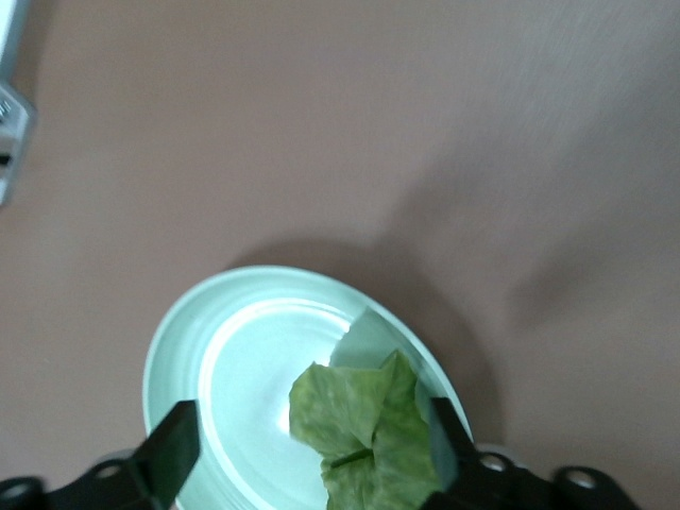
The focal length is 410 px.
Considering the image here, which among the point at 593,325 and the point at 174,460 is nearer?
the point at 174,460

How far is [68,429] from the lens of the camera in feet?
1.102

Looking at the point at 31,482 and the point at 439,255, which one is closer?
the point at 31,482

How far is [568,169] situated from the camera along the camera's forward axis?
0.164m

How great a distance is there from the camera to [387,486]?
16.1cm

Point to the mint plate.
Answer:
(245,372)

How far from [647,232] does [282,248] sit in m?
0.165

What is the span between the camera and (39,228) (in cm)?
30.5

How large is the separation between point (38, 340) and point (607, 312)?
39.4 centimetres

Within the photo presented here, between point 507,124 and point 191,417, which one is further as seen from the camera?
point 507,124

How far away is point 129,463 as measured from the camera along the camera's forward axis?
0.109m

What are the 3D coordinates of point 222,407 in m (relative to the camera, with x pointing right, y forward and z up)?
(-0.073, 0.249, -0.092)

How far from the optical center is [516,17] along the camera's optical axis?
16.2 centimetres

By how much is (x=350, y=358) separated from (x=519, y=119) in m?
0.131

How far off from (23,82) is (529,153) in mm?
328

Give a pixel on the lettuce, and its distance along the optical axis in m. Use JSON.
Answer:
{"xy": [367, 436], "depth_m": 0.165}

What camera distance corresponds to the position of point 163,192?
0.254m

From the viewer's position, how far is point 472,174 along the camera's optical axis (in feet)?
0.587

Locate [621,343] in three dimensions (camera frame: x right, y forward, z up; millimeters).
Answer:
(113, 166, -35)
